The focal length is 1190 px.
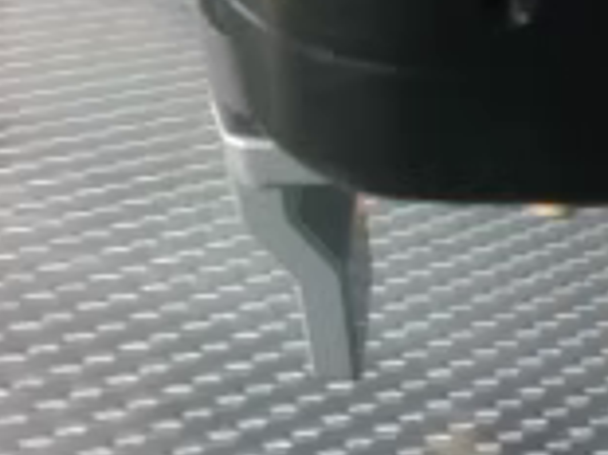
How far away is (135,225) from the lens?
54.3cm

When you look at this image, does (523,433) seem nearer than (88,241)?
Yes

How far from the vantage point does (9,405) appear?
0.439 meters

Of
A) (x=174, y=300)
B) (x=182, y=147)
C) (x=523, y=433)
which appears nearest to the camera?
(x=523, y=433)

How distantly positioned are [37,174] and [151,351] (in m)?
0.129

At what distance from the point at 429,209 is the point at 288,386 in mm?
161

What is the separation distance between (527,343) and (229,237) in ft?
0.466

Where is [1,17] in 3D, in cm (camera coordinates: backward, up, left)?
(-68.5, 11.2, 16.0)

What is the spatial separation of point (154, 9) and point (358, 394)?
0.339 metres

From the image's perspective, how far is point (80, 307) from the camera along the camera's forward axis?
490 millimetres

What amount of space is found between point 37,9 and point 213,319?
27.9 cm

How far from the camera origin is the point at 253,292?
0.517 m

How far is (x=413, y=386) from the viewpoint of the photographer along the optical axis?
1.578 feet

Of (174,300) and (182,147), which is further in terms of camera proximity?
(182,147)

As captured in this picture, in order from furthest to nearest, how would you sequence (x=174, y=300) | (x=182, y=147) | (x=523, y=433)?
(x=182, y=147) → (x=174, y=300) → (x=523, y=433)

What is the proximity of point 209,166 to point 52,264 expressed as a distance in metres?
0.110

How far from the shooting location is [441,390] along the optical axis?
1.578ft

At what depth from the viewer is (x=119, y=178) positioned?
57.2cm

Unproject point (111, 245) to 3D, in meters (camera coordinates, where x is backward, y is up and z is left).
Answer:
(-0.528, -0.008, 0.081)

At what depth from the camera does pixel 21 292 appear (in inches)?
19.41

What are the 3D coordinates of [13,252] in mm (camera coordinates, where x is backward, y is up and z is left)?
(-513, -11, 117)

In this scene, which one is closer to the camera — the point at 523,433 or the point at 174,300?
the point at 523,433

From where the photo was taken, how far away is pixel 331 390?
471mm
